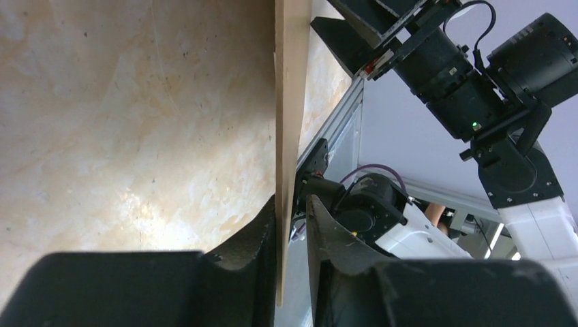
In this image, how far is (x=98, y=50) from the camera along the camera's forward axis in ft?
0.507

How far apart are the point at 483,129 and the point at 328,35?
7.69 inches

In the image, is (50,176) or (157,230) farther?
(157,230)

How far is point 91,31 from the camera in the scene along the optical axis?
149mm

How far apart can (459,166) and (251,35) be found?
0.585 m

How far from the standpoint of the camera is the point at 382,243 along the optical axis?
382 millimetres

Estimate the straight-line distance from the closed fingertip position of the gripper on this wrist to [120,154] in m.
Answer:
0.116

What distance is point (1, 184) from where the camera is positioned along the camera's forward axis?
0.134m

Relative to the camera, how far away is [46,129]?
14.3 centimetres

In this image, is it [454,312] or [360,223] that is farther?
[360,223]

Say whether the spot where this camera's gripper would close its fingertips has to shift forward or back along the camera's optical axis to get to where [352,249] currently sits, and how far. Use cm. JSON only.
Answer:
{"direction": "back", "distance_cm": 7.0}

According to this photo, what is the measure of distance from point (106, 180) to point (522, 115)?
13.49 inches

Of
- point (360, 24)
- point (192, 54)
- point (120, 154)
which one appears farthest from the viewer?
point (360, 24)

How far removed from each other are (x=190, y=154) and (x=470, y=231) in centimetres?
93.6

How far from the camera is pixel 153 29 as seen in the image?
17.9 centimetres

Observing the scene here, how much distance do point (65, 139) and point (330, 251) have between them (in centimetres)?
15.3

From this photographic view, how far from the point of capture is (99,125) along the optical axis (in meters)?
0.166

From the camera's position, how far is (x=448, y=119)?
0.299 m

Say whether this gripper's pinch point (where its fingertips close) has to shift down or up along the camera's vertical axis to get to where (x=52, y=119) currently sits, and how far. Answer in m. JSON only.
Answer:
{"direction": "up", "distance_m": 0.041}

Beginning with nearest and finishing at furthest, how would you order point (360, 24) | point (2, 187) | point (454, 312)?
point (454, 312)
point (2, 187)
point (360, 24)

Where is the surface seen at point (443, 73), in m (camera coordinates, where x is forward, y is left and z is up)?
(0.281, -0.144, 0.086)

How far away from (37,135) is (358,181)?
354 millimetres

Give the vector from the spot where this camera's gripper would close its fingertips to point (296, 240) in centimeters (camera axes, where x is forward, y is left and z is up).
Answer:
(36.7, -0.4, -11.5)

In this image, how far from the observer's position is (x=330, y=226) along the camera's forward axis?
0.100 metres

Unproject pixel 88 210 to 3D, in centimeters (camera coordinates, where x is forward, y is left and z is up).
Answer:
(17.3, 12.2, -2.8)

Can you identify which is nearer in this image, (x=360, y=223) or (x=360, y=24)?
(x=360, y=24)

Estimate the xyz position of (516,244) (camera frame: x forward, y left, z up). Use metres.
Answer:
(0.311, -0.238, -0.087)
